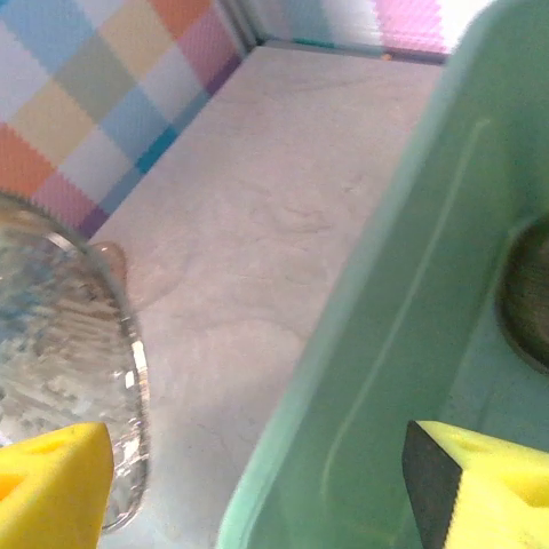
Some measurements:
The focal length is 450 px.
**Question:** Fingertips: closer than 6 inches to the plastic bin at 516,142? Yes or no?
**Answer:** No

